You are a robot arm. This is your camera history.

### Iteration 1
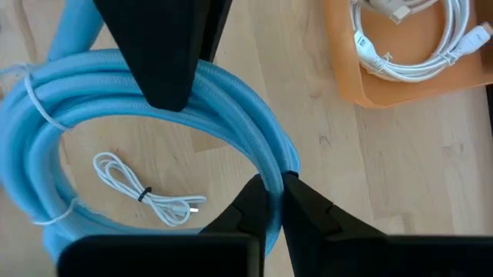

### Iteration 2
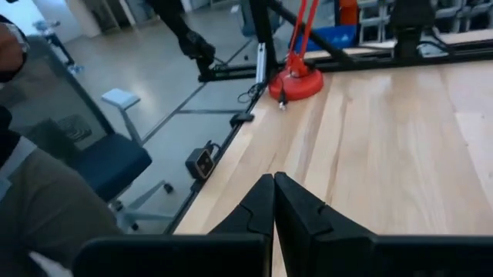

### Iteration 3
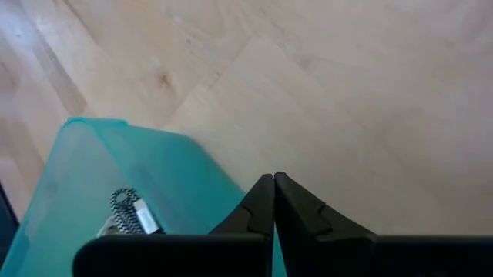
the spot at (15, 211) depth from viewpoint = 28.3 cm
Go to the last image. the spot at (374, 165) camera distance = 11.9 cm
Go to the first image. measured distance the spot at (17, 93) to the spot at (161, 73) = 5.1 cm
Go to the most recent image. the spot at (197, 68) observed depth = 15.9 cm
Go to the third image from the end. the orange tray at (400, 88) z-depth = 28.4 cm
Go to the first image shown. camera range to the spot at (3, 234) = 28.2 cm
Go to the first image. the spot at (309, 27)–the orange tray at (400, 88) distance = 12.6 cm
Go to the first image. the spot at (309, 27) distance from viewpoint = 28.0 cm
